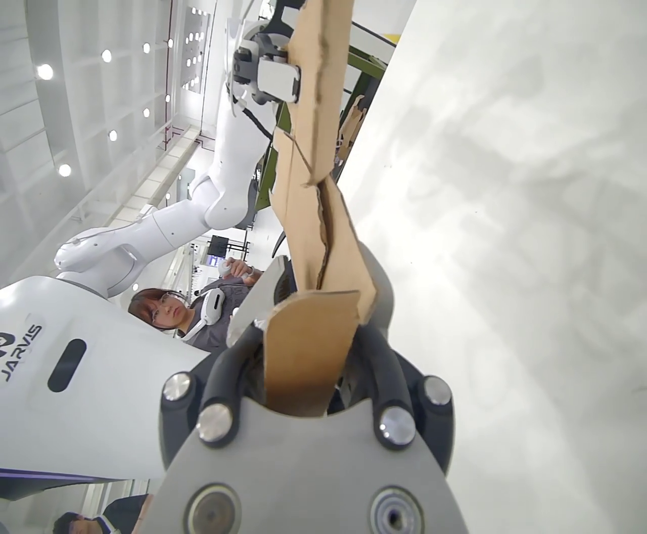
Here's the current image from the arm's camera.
closer one? the spot at pixel (324, 451) / the spot at pixel (482, 282)
the spot at pixel (324, 451)

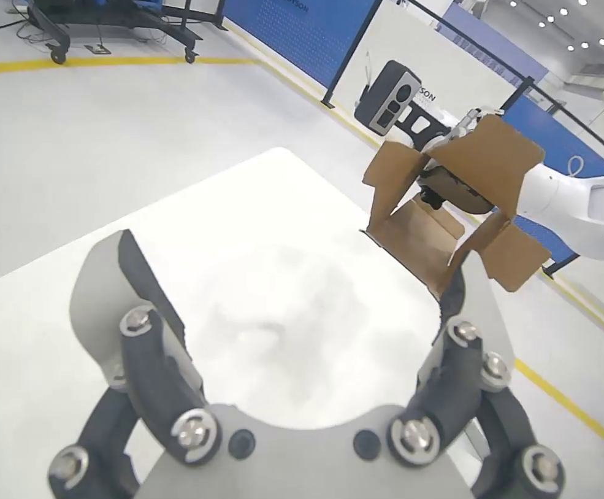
closer one? the spot at pixel (562, 8) / the carton @ (489, 166)
the carton @ (489, 166)

